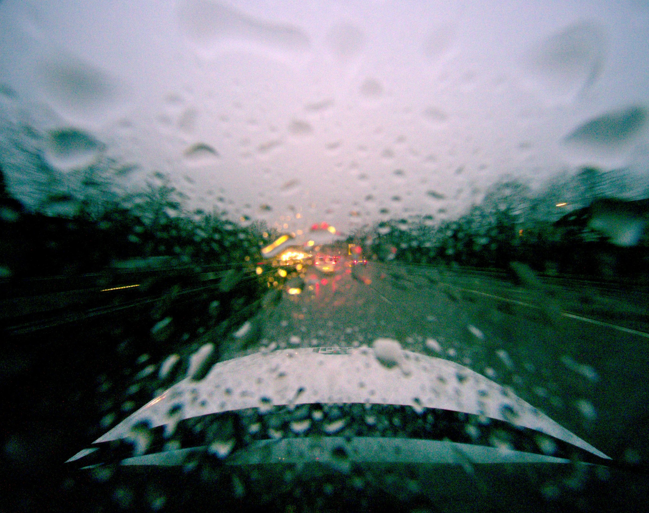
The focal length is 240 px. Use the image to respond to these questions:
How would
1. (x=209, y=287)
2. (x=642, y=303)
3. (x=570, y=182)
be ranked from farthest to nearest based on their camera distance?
(x=570, y=182) > (x=642, y=303) > (x=209, y=287)

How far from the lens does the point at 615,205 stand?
20669mm

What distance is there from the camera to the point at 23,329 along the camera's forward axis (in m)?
2.66

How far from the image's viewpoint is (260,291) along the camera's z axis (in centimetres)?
988

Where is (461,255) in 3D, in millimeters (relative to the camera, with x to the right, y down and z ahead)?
(20024, 5, 36608)

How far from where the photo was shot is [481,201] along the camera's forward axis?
109ft

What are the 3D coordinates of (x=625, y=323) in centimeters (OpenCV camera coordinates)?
(621, 141, 509)

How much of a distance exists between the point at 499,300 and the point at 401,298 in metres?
2.99

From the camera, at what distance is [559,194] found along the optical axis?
22.5 m

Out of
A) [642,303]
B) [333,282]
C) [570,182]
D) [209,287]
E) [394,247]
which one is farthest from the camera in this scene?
[394,247]

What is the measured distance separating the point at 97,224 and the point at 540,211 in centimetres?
4637

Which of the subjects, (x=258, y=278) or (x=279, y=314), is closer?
(x=279, y=314)

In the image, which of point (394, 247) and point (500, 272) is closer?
point (500, 272)

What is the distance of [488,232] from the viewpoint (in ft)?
118

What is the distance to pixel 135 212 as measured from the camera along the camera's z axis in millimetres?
28046

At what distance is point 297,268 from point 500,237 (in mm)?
26654

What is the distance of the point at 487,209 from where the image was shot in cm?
3004

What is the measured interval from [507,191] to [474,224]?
5355 millimetres

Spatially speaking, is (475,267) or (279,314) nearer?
(279,314)

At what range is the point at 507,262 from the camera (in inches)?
1074

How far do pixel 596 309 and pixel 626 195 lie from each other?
61.1ft

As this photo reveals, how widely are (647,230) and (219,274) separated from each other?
88.5ft

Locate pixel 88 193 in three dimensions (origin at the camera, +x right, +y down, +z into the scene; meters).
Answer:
(-23.19, -5.91, 23.42)
